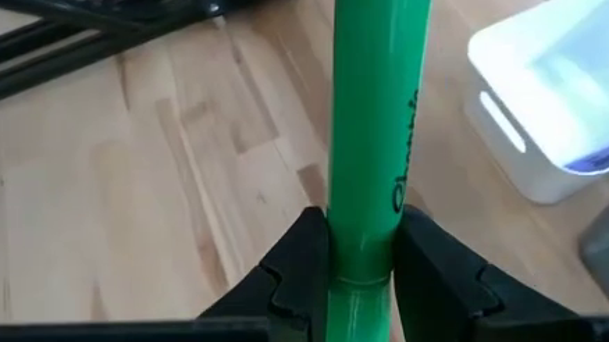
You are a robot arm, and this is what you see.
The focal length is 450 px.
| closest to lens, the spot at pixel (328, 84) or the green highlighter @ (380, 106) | The green highlighter @ (380, 106). |
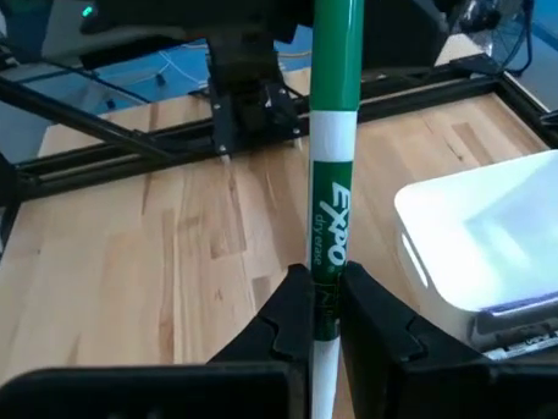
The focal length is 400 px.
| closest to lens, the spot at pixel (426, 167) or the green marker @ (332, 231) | The green marker @ (332, 231). |
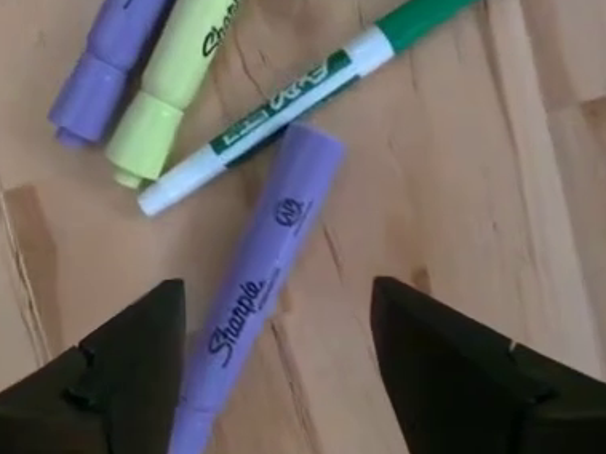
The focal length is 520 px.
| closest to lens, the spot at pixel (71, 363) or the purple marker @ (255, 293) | The spot at pixel (71, 363). |
